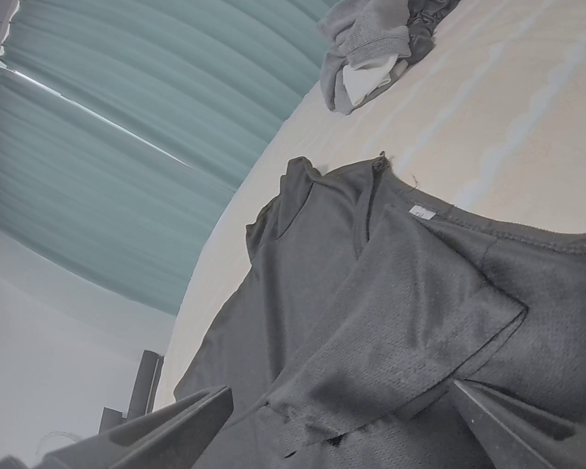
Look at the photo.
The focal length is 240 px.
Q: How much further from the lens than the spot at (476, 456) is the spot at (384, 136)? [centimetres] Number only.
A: 18.7
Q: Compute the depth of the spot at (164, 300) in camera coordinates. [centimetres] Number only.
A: 236.3
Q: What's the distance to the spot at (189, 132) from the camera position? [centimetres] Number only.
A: 147.6
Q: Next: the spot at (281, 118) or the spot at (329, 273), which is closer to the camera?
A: spot at (329, 273)
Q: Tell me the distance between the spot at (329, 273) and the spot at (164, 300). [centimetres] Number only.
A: 266.5
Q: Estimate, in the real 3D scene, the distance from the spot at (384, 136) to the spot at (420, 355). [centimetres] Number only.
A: 22.0
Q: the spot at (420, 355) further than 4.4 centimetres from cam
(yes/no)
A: Yes
